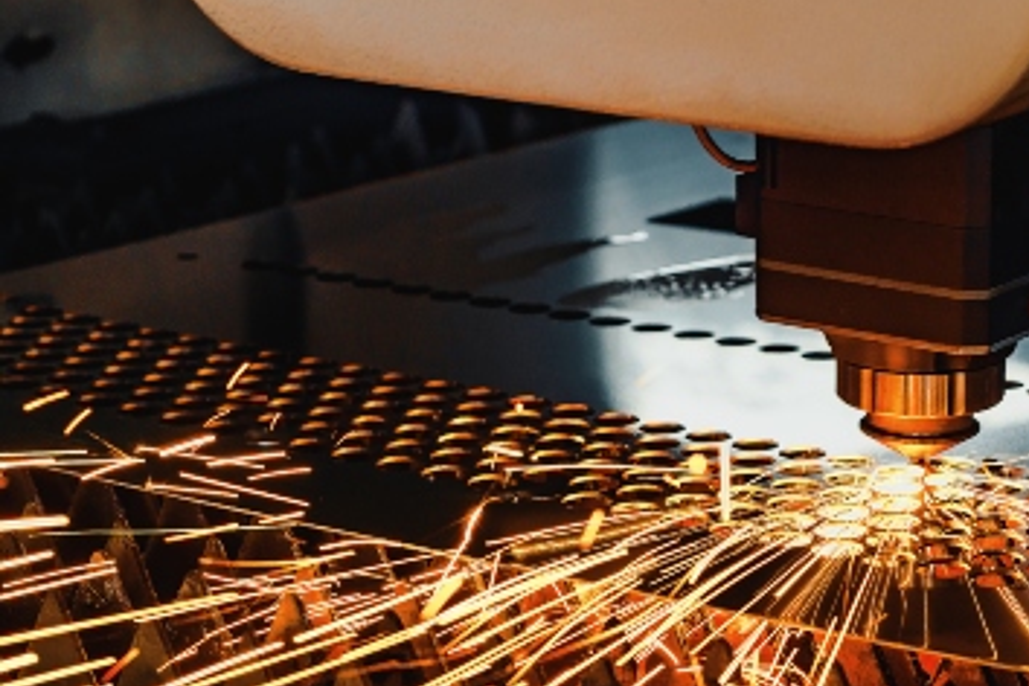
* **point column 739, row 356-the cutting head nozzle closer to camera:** cutting head nozzle
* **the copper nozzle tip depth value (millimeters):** 844
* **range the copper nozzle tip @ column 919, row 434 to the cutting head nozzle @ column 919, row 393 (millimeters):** 17
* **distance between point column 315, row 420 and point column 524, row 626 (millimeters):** 161
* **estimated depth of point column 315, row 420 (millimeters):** 1094
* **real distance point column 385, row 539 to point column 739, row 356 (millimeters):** 217
